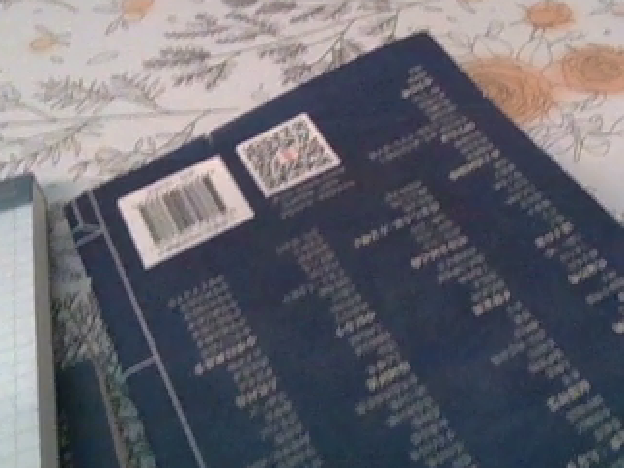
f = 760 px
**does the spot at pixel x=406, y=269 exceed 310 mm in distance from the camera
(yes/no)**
no

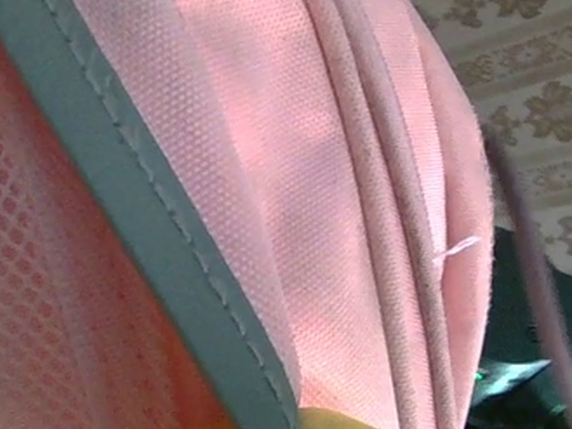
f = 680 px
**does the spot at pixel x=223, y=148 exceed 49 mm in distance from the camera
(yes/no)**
yes

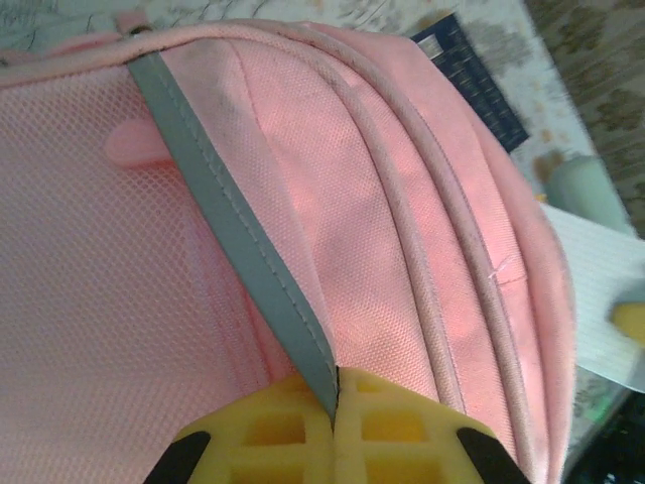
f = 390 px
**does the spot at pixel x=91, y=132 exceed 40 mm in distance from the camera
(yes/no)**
yes

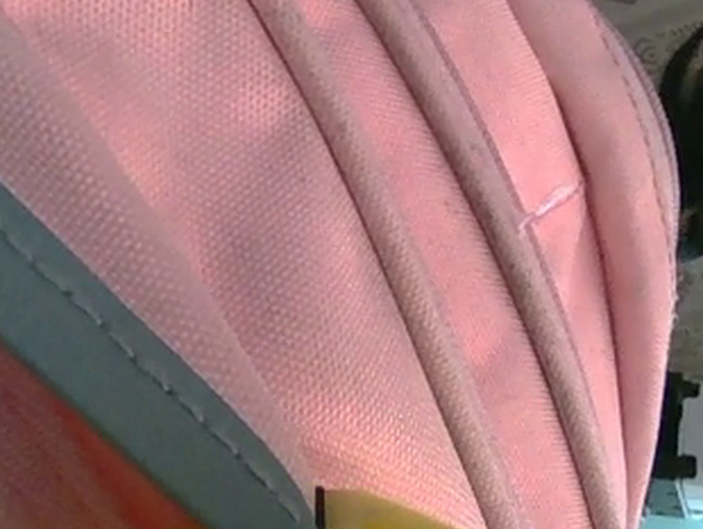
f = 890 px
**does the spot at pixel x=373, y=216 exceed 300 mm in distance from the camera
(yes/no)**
no

